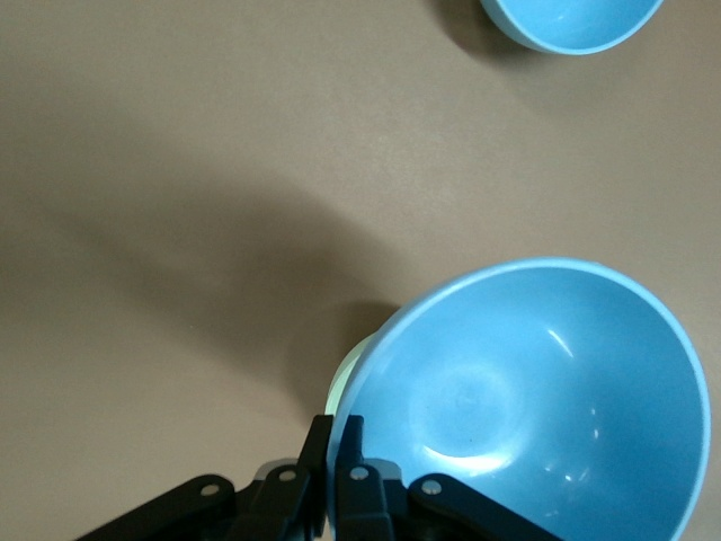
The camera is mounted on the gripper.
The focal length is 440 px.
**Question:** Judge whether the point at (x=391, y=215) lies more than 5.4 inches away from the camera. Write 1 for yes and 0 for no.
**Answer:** 1

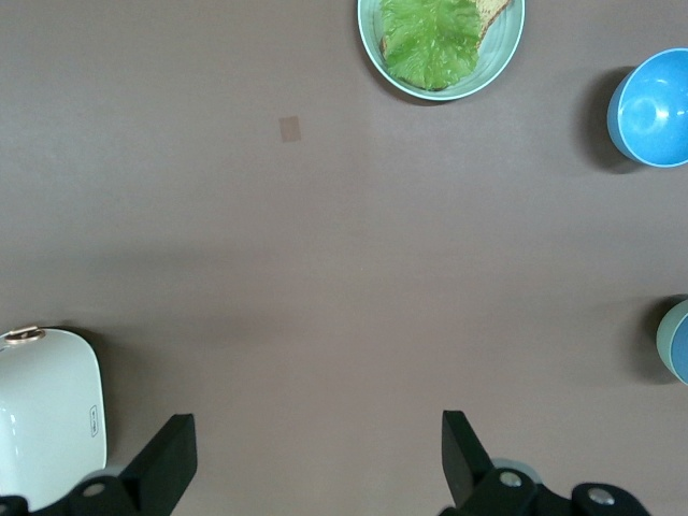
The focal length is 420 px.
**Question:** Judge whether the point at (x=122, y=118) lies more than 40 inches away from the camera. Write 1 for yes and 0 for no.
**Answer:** 0

